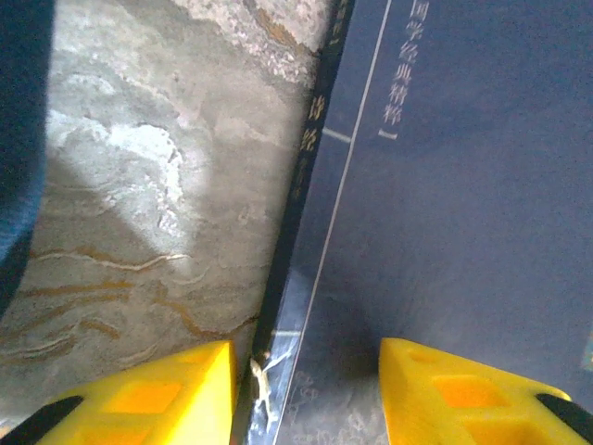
In three-dimensional space, how far apart are the blue book at 454,185 and the table at 157,185, in inches? Leave out the unit. 3.2
Of the two, the blue book at 454,185 and the table at 157,185, which is closest to the camera? table
Depth to the surface at 325,262, please. Answer in inches. Leave out the unit. 3.6
How much distance separates the camera from the surface at 368,131, in inches? Leave out the unit. 3.5
Guess how far the surface at 525,366 is from the lens. Answer in inches. Leave out the unit. 5.1
The surface at 212,243 and the surface at 368,131: distance, in inches? Leave out the unit. 1.8
The surface at 212,243 — depth, in inches? Leave out the unit. 3.4
Please tell me the depth of the surface at 408,139 as seen from the camera. Answer in inches. Leave out the unit. 3.8
